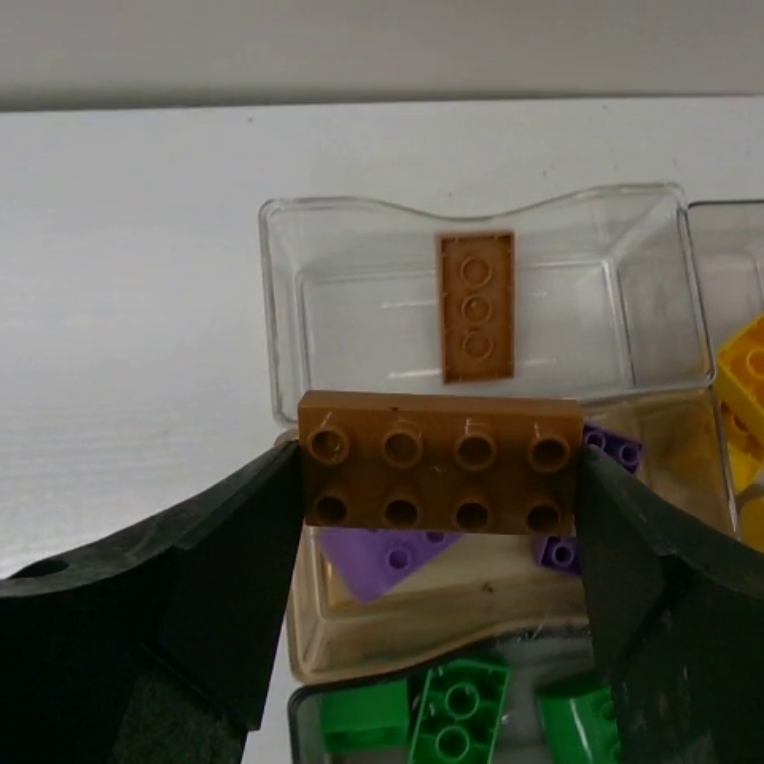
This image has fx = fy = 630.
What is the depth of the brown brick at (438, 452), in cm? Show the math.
Physical size ≈ 3.1 cm
Edge pixels: (436, 532), (441, 395)
Size in pixels = √((441 - 436)² + (532 - 395)²) = 137 px
Distance from the camera = focal length · physical size / size in pixels = 630 · 3.1 / 137 = 14.3 cm
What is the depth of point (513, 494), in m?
0.14
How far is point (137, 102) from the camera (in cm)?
28.5
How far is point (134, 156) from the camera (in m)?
0.28
